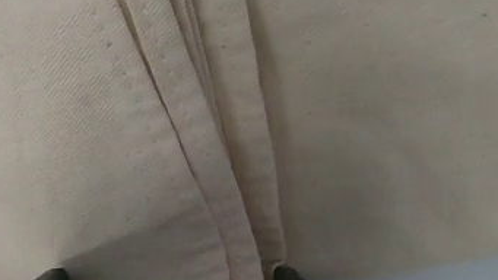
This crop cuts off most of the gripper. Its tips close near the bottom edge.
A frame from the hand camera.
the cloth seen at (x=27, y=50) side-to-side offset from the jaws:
3.5 centimetres to the left
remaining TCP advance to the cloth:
3.6 centimetres
